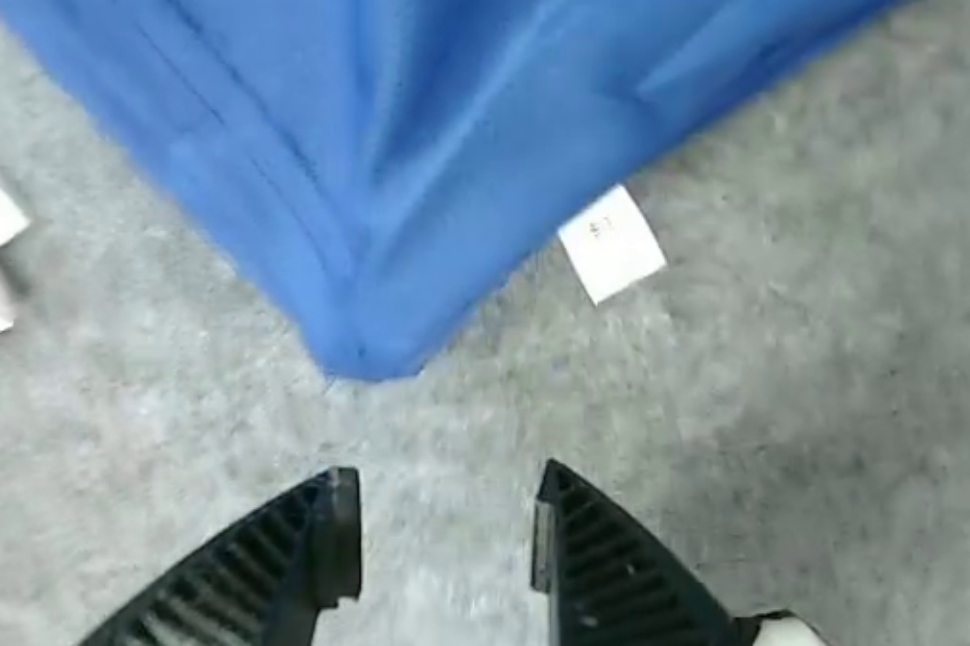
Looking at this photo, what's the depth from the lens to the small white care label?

7.1 in

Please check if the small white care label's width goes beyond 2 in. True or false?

false

